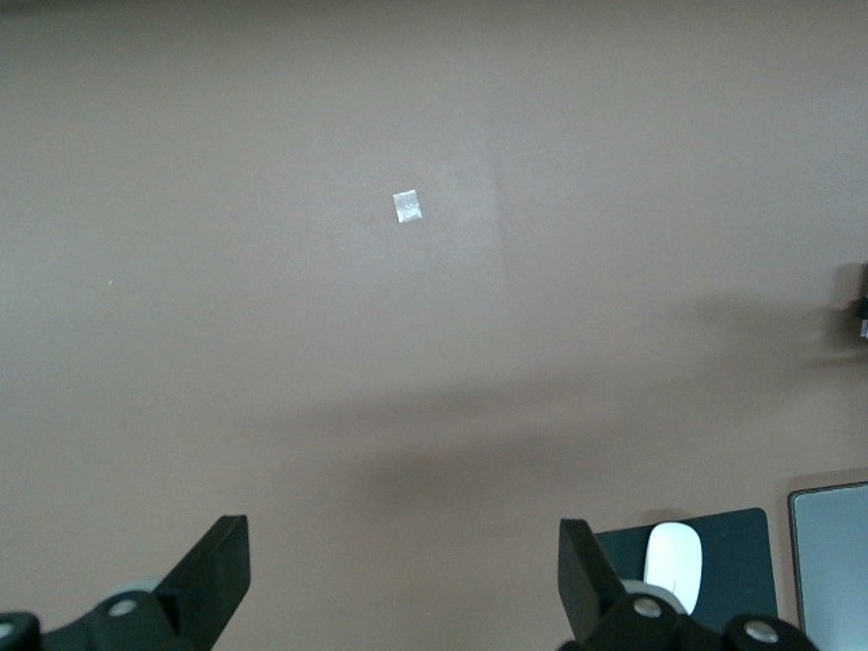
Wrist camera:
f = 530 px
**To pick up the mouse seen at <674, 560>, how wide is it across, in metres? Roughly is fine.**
0.06

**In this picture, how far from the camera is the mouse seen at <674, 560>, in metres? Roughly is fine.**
0.56

